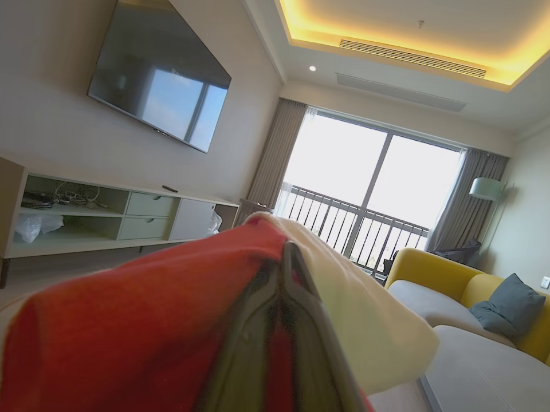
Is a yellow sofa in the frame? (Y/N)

Y

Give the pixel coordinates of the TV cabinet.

(73, 212)

